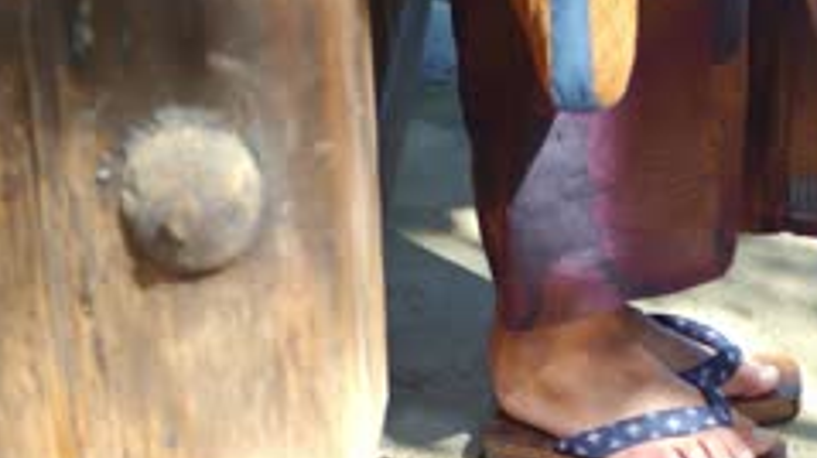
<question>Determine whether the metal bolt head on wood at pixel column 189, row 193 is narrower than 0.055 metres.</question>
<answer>No</answer>
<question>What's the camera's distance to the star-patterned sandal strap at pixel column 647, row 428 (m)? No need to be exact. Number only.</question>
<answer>2.4</answer>
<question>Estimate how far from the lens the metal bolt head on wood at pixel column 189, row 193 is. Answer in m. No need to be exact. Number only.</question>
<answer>1.7</answer>
